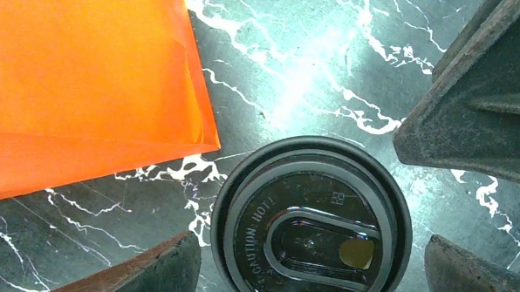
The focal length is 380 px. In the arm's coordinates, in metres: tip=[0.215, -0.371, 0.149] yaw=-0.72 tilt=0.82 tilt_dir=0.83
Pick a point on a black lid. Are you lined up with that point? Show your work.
Black lid: pixel (312, 227)
Going straight down, the gripper lands at: (311, 238)
Gap right in the image ≈ 0.000 m
Gap up in the image ≈ 0.005 m
Image right, in the arm's axes = (cos(yaw), sin(yaw)) = (cos(-0.72), sin(-0.72)) = (0.752, -0.659)
Image up, in the arm's axes = (-sin(yaw), cos(yaw)) = (0.659, 0.752)
Move = gap right * image right + gap up * image up = 0.000 * (0.752, -0.659) + 0.005 * (0.659, 0.752) = (0.003, 0.004) m
Goal = tip + move = (0.215, -0.371) + (0.003, 0.004) = (0.218, -0.367) m
Length of the move = sqrt(0.003^2 + 0.004^2) = 0.005 m
Lined up (within 0.02 m)? 0.005 < 0.02, so yes
